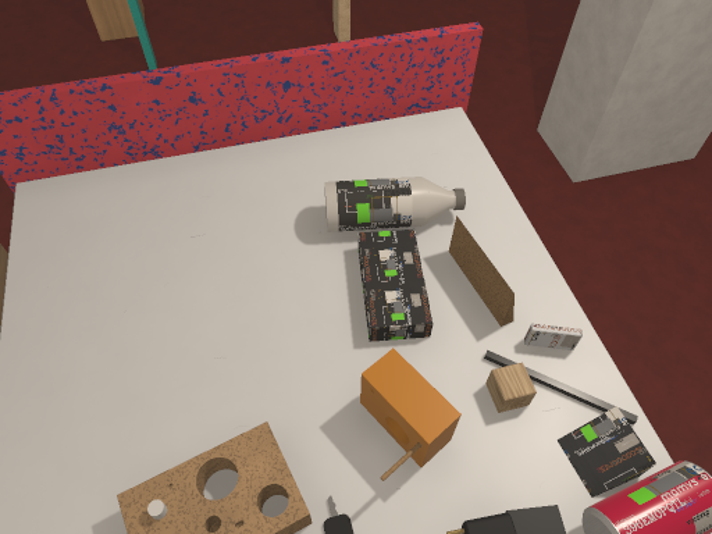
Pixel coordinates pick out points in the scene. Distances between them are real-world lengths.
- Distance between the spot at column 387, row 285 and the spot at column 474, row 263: 12 centimeters
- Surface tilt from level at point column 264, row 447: 0 deg
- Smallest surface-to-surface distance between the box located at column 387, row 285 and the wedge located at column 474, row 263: 5 centimeters
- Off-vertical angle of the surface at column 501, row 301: 0 deg
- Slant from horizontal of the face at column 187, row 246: 0 deg
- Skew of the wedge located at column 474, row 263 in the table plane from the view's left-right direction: 66 deg
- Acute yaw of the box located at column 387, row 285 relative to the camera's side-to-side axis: 85 deg
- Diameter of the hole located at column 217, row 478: 4 centimeters
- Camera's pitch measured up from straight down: 36 deg
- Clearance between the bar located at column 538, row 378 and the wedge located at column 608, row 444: 1 centimeter
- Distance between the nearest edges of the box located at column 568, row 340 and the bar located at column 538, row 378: 3 centimeters
